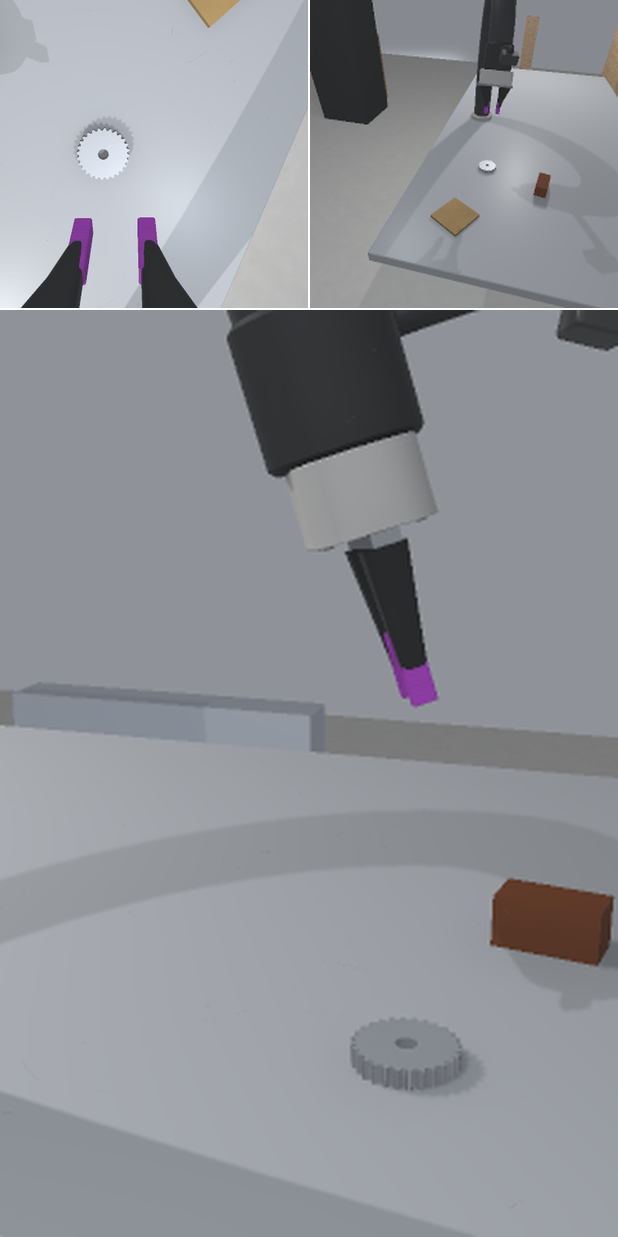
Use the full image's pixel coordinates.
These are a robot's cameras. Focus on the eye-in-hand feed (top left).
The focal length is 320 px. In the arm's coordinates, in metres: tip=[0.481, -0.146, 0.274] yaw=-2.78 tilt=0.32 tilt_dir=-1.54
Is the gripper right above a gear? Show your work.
Gear: pixel (98, 144)
Going straight down, the gripper lands at: (105, 153)
Gap right in the picture ≈ -0.008 m
Gap up in the picture ≈ 0.012 m
Picture right, in the arm's axes = (cos(yaw), sin(yaw)) = (cos(-2.78), sin(-2.78)) = (-0.935, -0.354)
Picture up, in the arm's axes = (-sin(yaw), cos(yaw)) = (0.354, -0.935)
Move = gap right · picture right + gap up · picture up = -0.008 · (-0.935, -0.354) + 0.012 · (0.354, -0.935) = (0.012, -0.008) m
New position = tip + move = (0.481, -0.146) + (0.012, -0.008) = (0.493, -0.154) m
Distance to move = √(0.012² + (-0.008)²) = 0.014 m
Lined up (within 0.02 m)? 0.014 < 0.02, so yes
